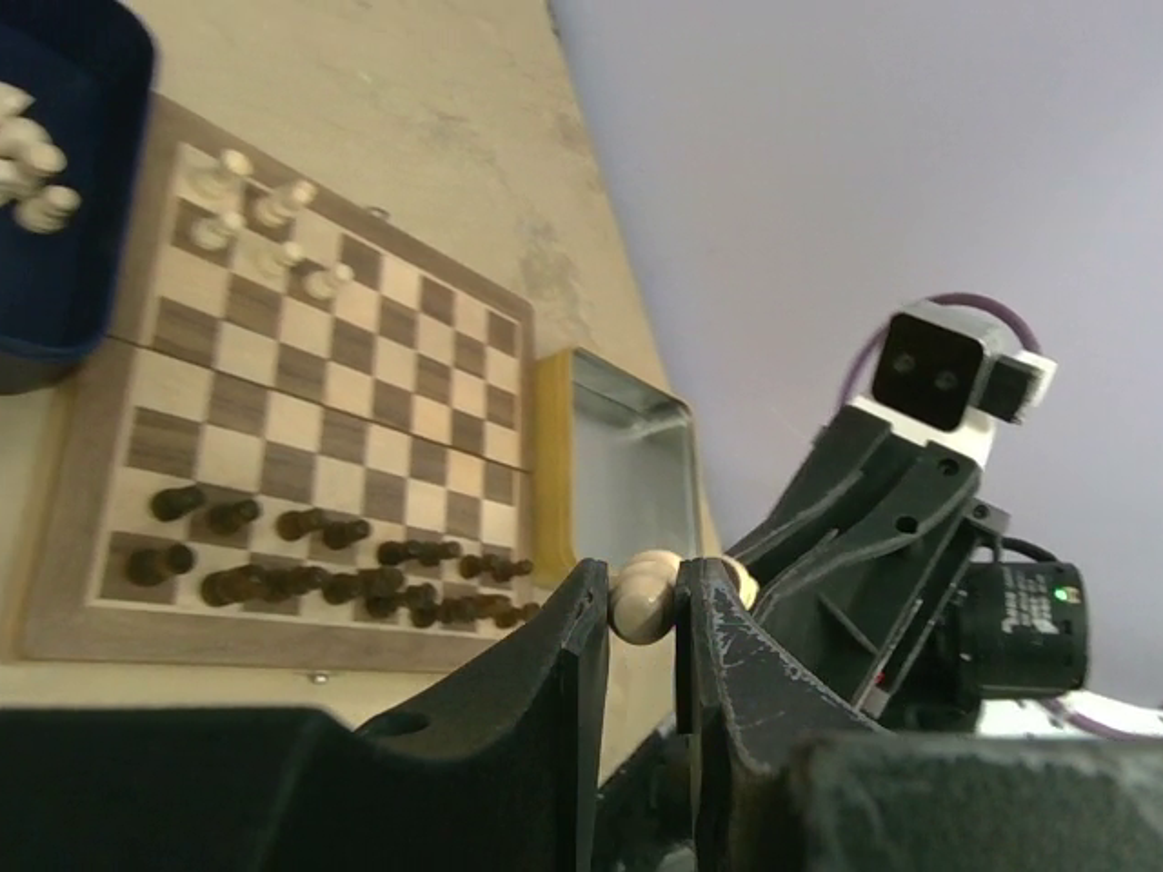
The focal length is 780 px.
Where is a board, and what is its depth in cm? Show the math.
Position in the image: (340, 404)
Endpoints: (81, 374), (527, 470)
Apparent size = √((527 - 81)² + (470 - 374)²) = 456 px
Real size ≈ 27.5 cm
Depth = focal length × real size / apparent size = 780 × 27.5 / 456 = 47.0 cm
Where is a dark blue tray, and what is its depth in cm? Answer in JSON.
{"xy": [13, 286], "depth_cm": 34.7}
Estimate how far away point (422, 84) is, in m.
0.615
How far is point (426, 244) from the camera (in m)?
0.543
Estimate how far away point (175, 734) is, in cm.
3.3
